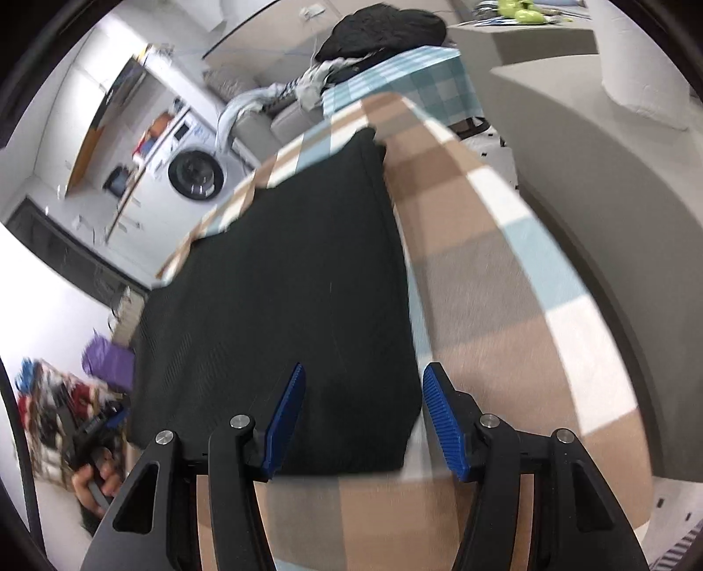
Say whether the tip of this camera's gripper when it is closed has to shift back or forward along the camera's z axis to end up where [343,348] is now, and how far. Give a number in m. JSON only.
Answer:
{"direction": "forward", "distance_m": 0.045}

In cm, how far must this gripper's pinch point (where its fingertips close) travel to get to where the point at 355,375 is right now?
3.4

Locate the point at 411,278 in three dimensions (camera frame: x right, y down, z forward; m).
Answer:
(0.032, -0.018, 0.181)

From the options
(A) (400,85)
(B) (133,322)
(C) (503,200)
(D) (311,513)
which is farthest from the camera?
(B) (133,322)

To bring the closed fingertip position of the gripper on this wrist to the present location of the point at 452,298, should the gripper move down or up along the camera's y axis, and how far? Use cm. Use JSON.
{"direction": "up", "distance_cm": 4.1}

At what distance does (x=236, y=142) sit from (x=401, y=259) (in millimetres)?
1980

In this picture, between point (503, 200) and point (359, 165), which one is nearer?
point (503, 200)

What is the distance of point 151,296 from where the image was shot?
45.5cm

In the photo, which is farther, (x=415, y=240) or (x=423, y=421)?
(x=415, y=240)

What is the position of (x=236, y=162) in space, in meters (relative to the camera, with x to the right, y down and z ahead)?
(-1.036, -1.160, 1.800)

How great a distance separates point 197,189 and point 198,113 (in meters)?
0.730

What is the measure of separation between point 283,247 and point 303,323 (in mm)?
105

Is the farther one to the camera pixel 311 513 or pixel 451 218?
pixel 451 218

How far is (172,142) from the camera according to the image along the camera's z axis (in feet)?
5.189

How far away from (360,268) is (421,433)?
0.122 metres

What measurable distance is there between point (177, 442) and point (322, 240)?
20.4 cm

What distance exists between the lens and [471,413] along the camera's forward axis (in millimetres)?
83

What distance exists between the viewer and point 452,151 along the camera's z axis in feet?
0.740

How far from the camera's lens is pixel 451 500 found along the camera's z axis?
103 mm

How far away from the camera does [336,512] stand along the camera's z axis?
12.6 cm

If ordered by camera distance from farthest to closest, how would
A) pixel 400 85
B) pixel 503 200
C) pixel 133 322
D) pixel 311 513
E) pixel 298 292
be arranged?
pixel 133 322 > pixel 400 85 > pixel 298 292 > pixel 503 200 > pixel 311 513

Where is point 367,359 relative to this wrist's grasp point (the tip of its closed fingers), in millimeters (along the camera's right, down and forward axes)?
(1, -3, 34)

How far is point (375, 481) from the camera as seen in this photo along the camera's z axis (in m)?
0.126

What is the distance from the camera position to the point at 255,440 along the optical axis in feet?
0.241

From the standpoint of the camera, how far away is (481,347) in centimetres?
13.6

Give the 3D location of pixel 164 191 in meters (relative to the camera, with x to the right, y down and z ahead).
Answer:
(-1.965, -1.124, 1.947)

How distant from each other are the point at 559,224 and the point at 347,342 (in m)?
0.253
